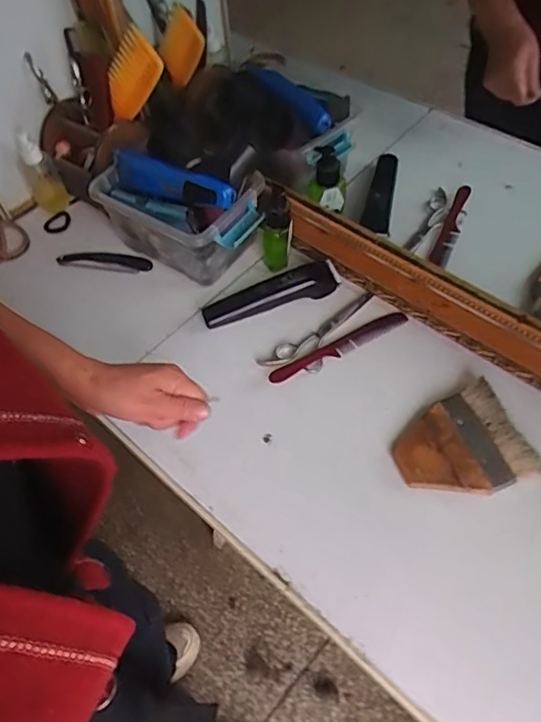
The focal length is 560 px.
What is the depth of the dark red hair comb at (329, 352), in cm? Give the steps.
Edges: (270, 382), (405, 314)
True span ≈ 17.7 cm
Span in the image = sqrt((405 - 270)^2 + (382 - 314)^2) = 151 px
Depth = focal length * true span / span in the image = 560 * 17.7 / 151 = 65.6 cm
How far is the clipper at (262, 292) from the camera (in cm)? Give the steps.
Edges: (203, 318), (337, 272)
True span ≈ 17.5 cm
Span in the image = sqrt((337 - 203)^2 + (318 - 272)^2) = 142 px
Depth = focal length * true span / span in the image = 560 * 17.5 / 142 = 69.0 cm
